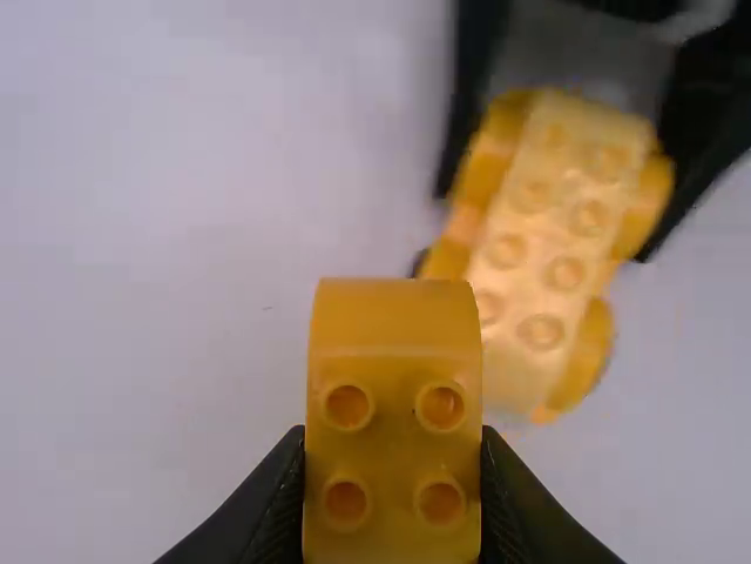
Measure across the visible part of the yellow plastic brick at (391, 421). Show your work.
Actual size ≈ 3.1 cm
Opposite edges: (306, 420), (480, 423)
Apparent size = sqrt((480 - 306)^2 + (423 - 420)^2) = 174 px
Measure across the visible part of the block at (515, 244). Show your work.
Actual size ≈ 4.7 cm
Opposite edges: (449, 219), (609, 279)
Apparent size = sqrt((609 - 449)^2 + (279 - 219)^2) = 171 px
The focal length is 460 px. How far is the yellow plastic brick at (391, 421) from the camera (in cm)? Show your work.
Depth = focal length * actual size / apparent size = 460 * 3.1 / 174 = 8.2 cm
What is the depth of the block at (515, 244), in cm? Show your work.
Depth = focal length * actual size / apparent size = 460 * 4.7 / 171 = 12.6 cm
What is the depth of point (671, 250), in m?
0.155
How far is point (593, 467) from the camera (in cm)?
14.9
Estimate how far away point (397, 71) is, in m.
0.169
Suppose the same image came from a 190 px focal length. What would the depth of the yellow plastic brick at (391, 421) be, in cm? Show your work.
Depth = focal length * actual size / apparent size = 190 * 3.1 / 174 = 3.4 cm
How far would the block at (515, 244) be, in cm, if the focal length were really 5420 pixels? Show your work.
Depth = focal length * actual size / apparent size = 5420 * 4.7 / 171 = 149.0 cm
